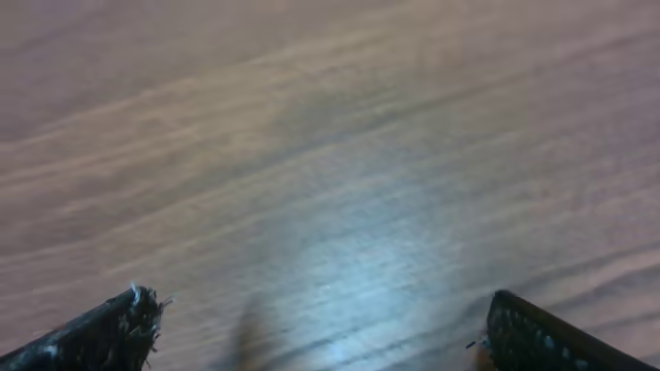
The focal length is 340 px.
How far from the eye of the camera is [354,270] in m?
0.14

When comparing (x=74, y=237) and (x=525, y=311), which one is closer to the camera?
(x=525, y=311)

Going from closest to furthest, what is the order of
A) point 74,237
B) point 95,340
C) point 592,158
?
point 95,340, point 592,158, point 74,237

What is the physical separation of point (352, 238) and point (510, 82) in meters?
0.11

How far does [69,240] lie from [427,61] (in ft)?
0.69

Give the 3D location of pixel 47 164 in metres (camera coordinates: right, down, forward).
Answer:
(-0.170, -0.012, 0.201)

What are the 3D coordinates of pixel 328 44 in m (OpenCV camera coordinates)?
(0.001, -0.082, 0.197)

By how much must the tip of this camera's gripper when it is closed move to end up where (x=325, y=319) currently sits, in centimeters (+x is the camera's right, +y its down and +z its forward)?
(0.0, 1.9, 3.8)

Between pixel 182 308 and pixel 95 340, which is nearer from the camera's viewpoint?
pixel 95 340

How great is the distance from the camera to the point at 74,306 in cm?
15.7

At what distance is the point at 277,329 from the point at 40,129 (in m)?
0.21

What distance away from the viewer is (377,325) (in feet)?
0.42

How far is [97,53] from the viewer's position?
0.788 feet

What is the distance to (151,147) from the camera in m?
0.19

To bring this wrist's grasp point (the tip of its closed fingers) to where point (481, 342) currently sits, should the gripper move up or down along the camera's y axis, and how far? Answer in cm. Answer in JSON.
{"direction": "down", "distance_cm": 2.2}

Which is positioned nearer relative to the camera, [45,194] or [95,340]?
[95,340]

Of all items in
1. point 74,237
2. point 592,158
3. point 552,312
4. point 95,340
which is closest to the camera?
point 95,340

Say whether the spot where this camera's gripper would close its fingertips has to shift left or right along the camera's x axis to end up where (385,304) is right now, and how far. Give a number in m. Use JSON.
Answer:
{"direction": "right", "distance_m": 0.023}

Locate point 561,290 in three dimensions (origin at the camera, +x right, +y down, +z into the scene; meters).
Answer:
(0.086, 0.039, 0.122)

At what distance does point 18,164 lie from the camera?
0.21m

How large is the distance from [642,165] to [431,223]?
0.288 ft

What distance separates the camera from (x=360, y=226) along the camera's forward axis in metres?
0.15

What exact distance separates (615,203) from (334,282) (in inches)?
4.55

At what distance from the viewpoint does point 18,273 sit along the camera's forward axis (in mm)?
172

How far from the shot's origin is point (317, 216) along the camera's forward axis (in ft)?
0.50

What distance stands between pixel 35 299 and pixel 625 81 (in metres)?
0.30

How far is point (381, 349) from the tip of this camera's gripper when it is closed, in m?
0.04
